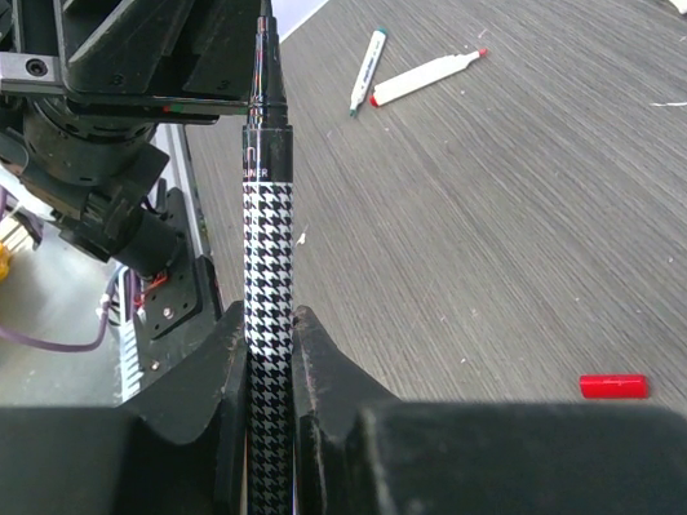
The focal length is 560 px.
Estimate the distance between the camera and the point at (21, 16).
Around 0.158 m.
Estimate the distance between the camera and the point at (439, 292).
Around 0.407 m.
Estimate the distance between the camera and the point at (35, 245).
Around 0.820 m.
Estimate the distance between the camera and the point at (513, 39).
Around 0.487 m.
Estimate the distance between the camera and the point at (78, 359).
Around 0.609 m.
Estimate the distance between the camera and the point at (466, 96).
Around 0.485 m.
